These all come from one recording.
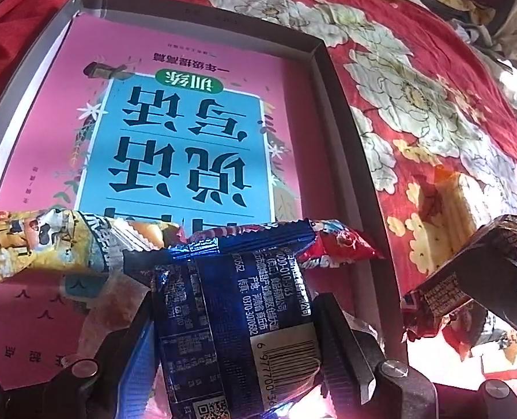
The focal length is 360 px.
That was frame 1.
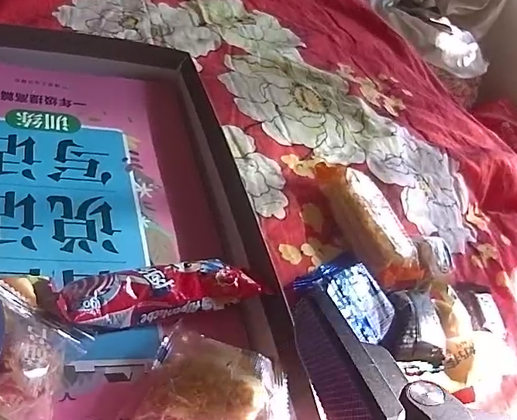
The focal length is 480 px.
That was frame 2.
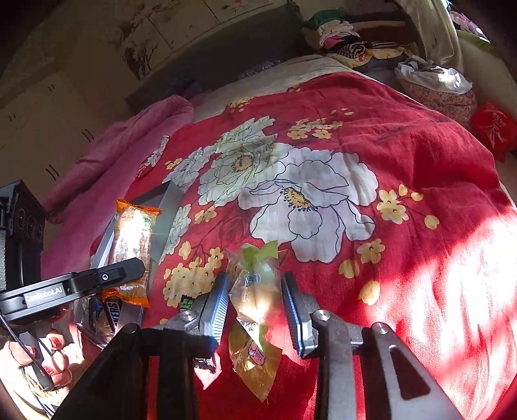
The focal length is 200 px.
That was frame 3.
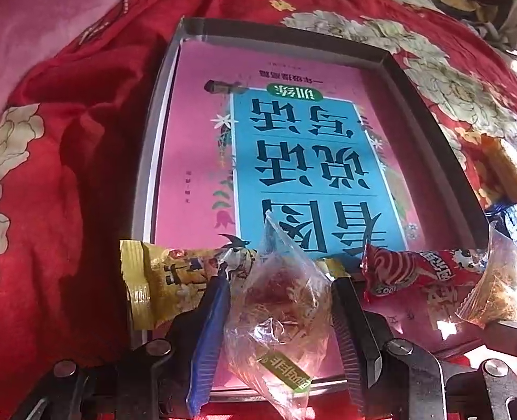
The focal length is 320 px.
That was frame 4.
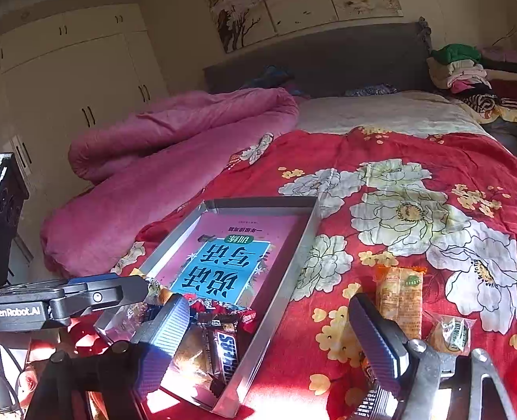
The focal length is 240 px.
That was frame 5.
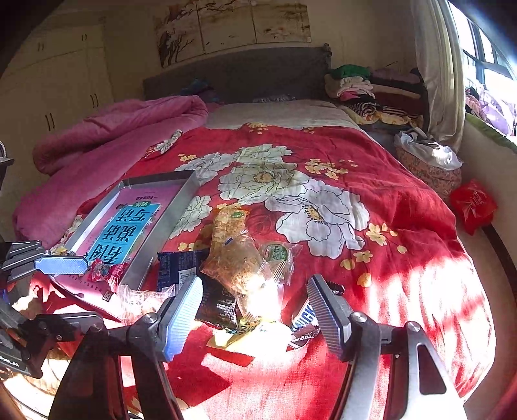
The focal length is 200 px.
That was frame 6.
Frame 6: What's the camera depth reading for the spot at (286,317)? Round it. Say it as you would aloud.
Seventeen centimetres.
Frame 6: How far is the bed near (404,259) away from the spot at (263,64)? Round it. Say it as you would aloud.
Two hundred fifteen centimetres.
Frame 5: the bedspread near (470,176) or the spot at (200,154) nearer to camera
The bedspread near (470,176).
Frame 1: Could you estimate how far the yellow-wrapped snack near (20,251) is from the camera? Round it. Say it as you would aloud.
Twelve centimetres.
